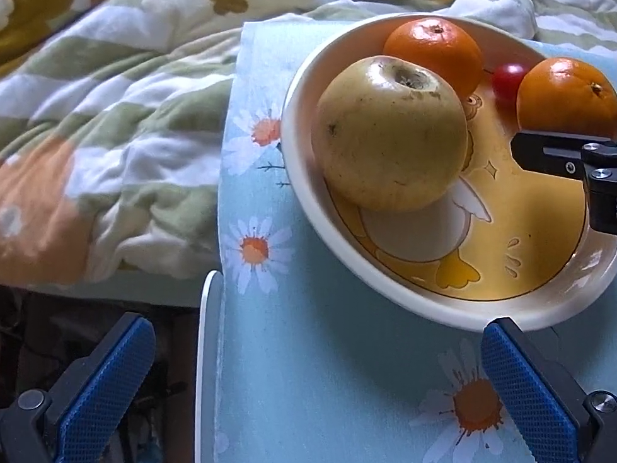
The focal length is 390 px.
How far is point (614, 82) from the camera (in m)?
0.26
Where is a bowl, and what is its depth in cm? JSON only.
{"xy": [509, 243], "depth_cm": 18.4}
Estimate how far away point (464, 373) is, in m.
0.16
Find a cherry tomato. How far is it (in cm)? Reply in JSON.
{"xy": [509, 75], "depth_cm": 21.2}
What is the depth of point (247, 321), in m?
0.17
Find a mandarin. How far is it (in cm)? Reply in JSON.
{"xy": [435, 44], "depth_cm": 18.9}
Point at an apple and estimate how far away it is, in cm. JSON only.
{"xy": [390, 123], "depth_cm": 14.5}
